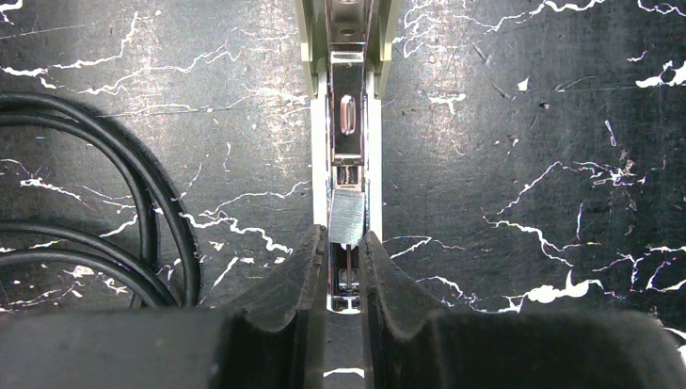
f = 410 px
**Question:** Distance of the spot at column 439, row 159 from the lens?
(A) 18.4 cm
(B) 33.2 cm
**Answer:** A

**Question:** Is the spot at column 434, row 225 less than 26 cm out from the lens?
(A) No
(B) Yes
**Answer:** B

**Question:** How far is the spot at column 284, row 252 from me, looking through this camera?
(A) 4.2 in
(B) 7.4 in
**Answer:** B

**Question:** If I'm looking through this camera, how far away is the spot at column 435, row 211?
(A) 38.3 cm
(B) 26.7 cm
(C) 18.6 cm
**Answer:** C

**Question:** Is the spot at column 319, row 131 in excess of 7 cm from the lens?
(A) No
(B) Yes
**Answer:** B

